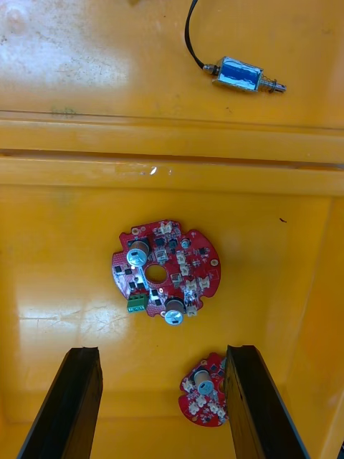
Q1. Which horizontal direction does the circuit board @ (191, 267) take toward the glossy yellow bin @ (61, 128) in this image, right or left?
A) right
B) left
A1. B

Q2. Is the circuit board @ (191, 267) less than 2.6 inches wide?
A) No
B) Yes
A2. A

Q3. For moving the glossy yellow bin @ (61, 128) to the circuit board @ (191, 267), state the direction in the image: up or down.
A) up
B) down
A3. B

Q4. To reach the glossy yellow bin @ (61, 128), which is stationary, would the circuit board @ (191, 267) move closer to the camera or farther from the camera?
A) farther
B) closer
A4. B

